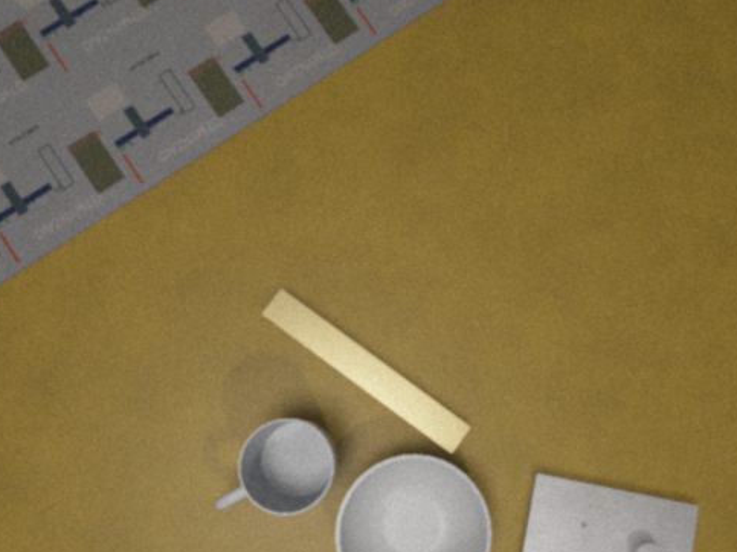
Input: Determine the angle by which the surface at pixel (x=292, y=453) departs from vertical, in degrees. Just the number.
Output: 90
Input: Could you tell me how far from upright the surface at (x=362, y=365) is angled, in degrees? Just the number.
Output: 90
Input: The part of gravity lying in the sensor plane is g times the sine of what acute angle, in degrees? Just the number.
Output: 10
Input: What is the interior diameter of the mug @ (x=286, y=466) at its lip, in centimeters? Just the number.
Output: 7
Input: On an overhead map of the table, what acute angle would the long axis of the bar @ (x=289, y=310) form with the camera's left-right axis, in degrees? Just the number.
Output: 37
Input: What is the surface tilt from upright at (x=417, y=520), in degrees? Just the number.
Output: 90
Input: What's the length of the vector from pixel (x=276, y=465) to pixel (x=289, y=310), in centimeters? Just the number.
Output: 14
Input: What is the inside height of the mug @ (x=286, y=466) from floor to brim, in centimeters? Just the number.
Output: 7
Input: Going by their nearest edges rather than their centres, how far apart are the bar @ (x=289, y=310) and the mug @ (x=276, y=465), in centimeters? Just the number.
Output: 5
